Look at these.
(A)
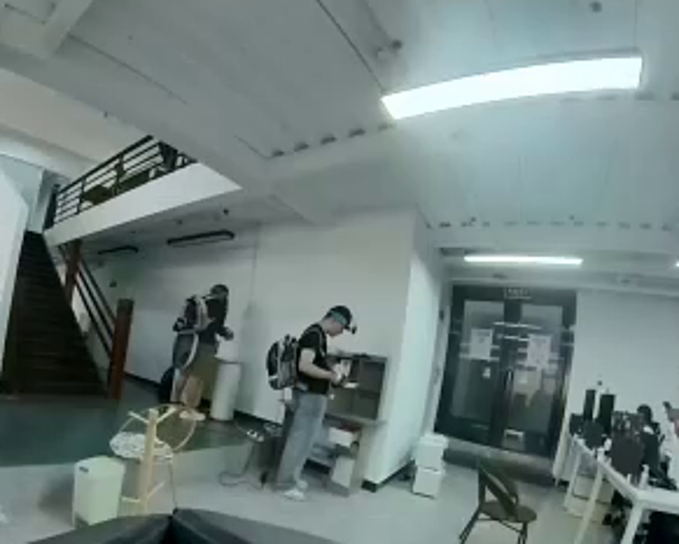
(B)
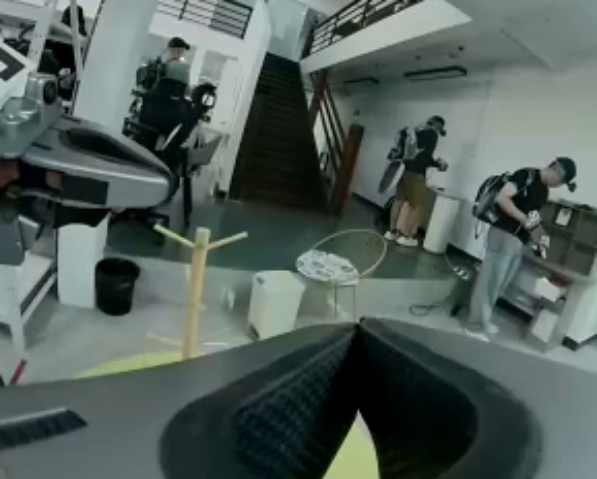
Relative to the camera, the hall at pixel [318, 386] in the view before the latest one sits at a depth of 2.9 m.
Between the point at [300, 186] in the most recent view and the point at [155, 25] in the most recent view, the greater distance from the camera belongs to the point at [155, 25] in the most recent view.
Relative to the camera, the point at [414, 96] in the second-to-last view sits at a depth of 1.8 m.
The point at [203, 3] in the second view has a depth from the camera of 5.8 m.
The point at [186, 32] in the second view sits 5.8 m from the camera.
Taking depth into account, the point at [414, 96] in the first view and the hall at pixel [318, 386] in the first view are 2.1 m apart.
